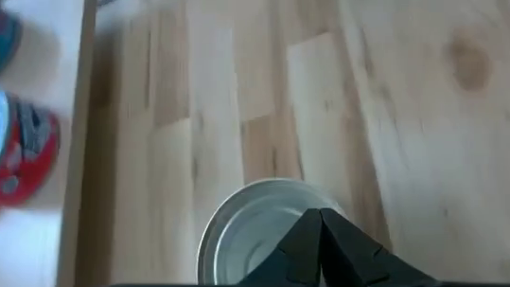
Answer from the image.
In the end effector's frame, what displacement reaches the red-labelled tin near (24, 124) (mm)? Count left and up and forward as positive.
196, 14, 109

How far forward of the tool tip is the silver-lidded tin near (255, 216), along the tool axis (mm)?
42

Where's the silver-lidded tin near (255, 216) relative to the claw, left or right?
left

